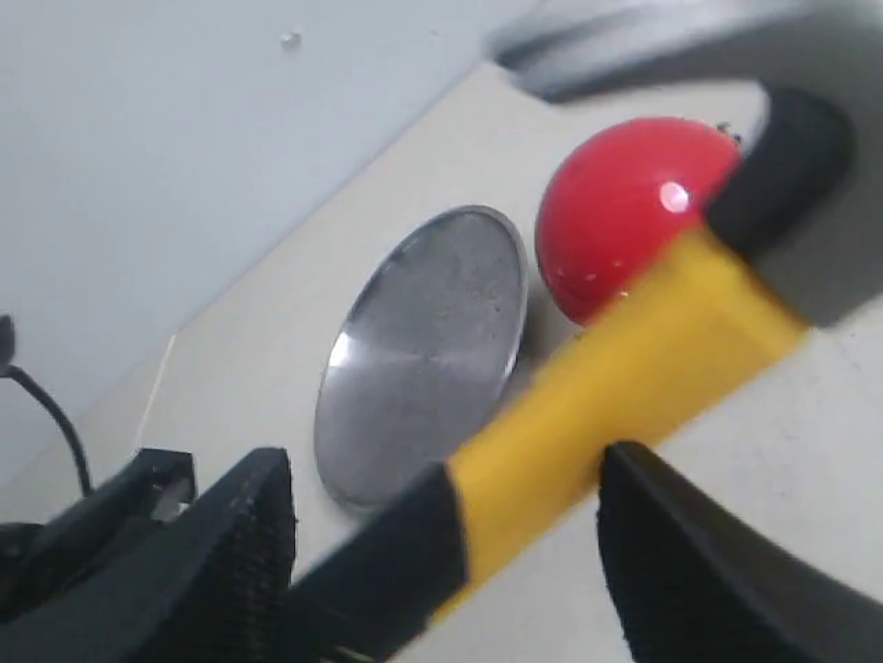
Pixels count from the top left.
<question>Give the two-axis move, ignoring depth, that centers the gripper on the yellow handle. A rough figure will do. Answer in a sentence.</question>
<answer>Lining up the fingers on the yellow handle means moving them 4 cm right and 3 cm up.</answer>
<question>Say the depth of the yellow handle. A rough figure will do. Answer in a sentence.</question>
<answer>The camera's distance to the yellow handle comes out to 11 cm.</answer>
